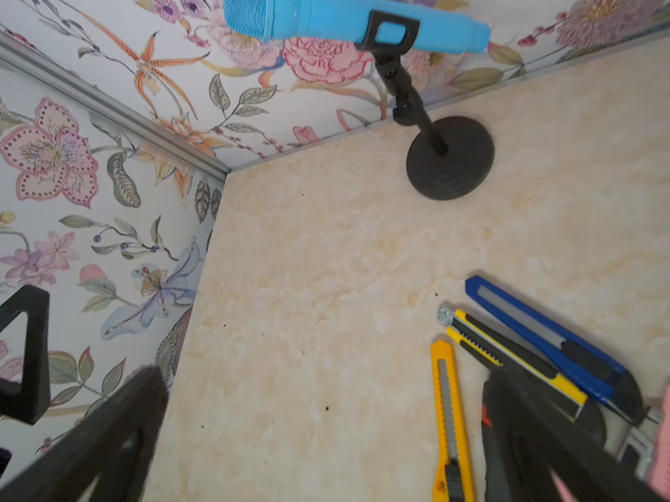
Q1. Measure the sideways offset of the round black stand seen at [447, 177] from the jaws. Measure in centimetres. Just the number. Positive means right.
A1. +15.3

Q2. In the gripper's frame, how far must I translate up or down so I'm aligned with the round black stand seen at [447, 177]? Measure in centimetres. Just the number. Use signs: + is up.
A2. -7.6

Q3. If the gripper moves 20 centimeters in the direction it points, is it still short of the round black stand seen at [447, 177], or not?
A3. Yes.

